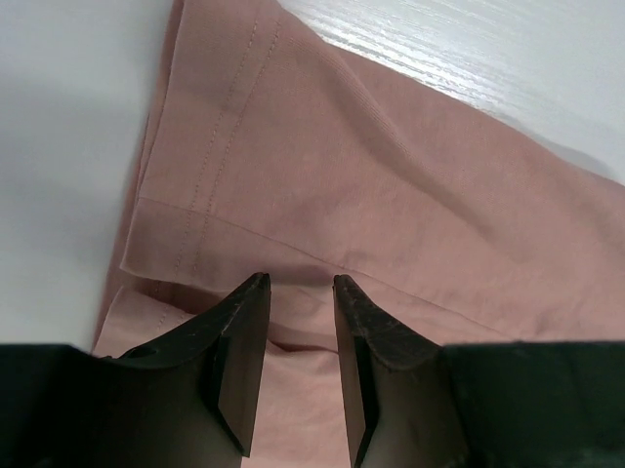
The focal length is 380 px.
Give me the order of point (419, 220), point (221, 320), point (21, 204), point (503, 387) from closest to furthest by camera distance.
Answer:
point (503, 387) < point (221, 320) < point (21, 204) < point (419, 220)

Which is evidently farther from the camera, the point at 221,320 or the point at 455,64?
the point at 455,64

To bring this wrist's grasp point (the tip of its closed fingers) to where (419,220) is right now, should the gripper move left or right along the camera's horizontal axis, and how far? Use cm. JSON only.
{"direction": "right", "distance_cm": 5.2}

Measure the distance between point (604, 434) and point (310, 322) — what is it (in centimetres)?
14.9

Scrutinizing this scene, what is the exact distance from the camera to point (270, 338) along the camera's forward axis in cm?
17.3

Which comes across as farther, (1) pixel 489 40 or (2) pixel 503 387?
(1) pixel 489 40

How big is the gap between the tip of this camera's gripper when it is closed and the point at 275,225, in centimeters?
2.5

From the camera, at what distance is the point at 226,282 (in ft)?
0.508

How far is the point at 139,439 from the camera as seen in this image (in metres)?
0.050

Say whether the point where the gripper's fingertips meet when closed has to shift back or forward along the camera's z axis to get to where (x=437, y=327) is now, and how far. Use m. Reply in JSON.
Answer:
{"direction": "forward", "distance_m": 0.042}

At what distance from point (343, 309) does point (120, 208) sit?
0.094 metres

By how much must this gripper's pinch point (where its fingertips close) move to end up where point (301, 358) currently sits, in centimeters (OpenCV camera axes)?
(-0.1, 3.9, 2.8)

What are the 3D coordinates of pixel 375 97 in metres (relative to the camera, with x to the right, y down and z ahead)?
(0.023, -0.054, 0.145)

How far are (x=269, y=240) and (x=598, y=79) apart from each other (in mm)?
166

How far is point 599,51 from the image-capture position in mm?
168

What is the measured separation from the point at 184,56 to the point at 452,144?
0.107 metres

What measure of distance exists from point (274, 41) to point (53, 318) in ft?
0.446

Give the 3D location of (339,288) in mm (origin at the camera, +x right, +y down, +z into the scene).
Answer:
(8, 16, 124)

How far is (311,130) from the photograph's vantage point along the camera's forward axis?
14.3 cm

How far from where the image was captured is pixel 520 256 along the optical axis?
0.620 feet

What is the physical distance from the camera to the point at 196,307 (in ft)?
0.524

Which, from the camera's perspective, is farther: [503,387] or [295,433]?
[295,433]

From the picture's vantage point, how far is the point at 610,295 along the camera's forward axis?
21.3cm

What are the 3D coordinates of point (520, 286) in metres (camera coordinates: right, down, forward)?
(0.105, 0.024, 0.195)

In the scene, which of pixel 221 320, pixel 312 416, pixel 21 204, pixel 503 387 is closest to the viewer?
pixel 503 387

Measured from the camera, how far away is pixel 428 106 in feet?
0.499

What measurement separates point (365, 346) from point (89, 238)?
120 millimetres
